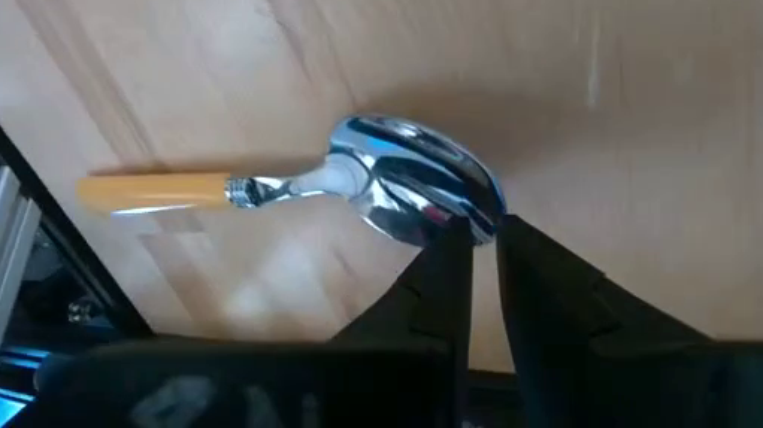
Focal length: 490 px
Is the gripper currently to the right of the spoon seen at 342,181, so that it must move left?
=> Yes
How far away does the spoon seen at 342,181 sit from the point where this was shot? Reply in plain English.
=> The spoon seen at 342,181 sits about 5.3 in away.
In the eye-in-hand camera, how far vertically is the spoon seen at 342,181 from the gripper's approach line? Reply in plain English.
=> It's 0.1 in up.
